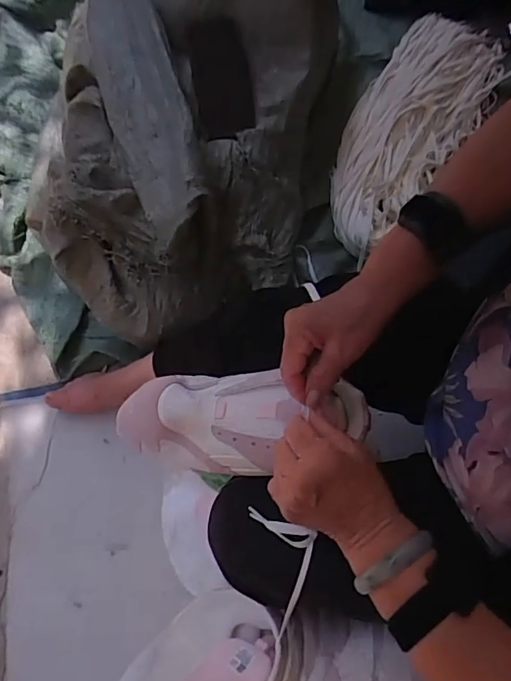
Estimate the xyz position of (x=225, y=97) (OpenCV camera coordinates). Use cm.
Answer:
(-4.3, -38.9, 79.6)

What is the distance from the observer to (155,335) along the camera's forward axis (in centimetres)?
79.7

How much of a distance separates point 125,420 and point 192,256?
305 mm

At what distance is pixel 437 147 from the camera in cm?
87.4

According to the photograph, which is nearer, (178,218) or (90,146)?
(178,218)

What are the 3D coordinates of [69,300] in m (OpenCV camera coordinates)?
(-0.327, -0.069, 0.897)

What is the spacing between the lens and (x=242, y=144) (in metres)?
0.79

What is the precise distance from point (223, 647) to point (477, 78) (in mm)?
1047

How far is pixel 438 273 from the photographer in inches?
13.90

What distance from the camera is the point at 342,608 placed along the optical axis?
0.52 metres

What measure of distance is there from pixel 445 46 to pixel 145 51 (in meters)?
0.57

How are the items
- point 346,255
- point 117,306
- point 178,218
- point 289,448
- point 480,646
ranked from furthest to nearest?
point 346,255 > point 117,306 > point 178,218 > point 289,448 > point 480,646

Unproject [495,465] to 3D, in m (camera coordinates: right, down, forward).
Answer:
(0.183, 0.095, 0.342)

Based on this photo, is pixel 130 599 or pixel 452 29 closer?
pixel 130 599

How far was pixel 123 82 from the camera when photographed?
758 millimetres

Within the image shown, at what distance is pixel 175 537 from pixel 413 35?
1025 millimetres

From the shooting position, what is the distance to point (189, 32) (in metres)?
0.78

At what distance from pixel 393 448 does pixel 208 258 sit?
0.41 m

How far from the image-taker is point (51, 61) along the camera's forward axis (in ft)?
3.52

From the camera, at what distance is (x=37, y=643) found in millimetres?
761

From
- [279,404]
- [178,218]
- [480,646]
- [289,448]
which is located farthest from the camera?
[178,218]

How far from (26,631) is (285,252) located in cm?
72.9
